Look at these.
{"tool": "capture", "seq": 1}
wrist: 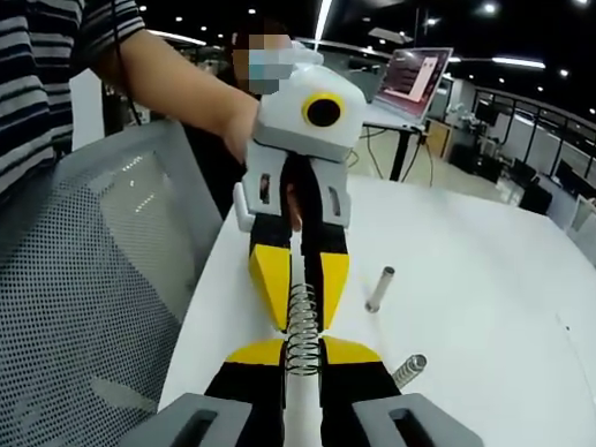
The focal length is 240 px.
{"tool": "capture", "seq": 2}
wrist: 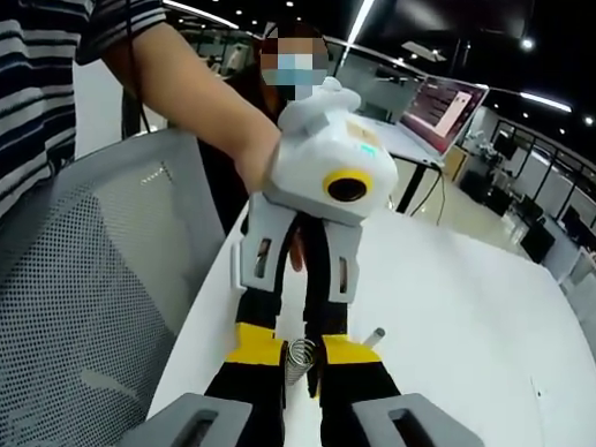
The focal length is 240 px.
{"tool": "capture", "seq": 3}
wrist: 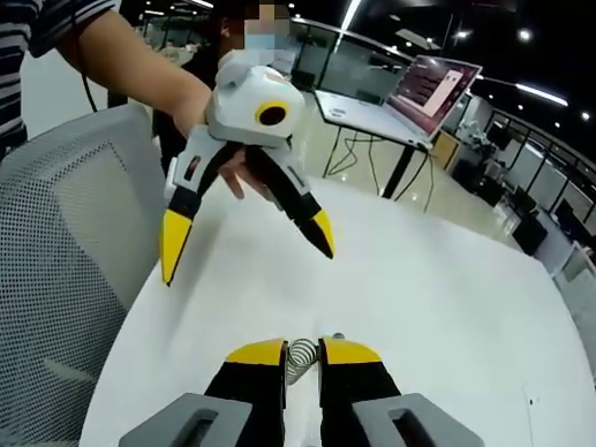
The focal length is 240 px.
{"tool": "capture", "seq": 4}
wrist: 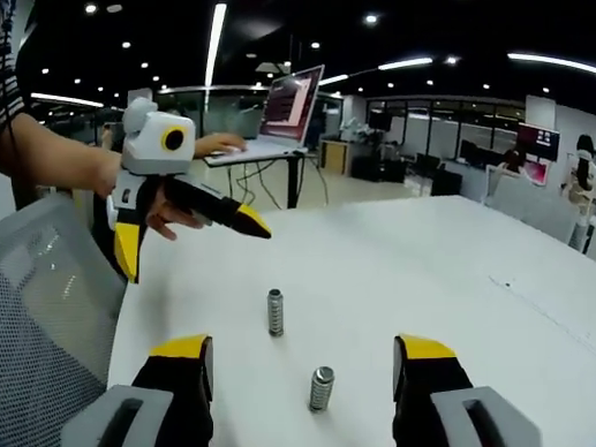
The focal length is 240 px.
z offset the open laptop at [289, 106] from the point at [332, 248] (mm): 239
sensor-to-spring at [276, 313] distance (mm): 234
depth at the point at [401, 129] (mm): 4967
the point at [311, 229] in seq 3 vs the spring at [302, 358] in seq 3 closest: spring at [302, 358] in seq 3
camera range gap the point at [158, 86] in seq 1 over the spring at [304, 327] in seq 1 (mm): 102
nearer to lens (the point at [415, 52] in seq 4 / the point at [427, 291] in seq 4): point at [427, 291] in seq 4
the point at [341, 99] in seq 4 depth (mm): 5293
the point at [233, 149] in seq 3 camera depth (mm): 227
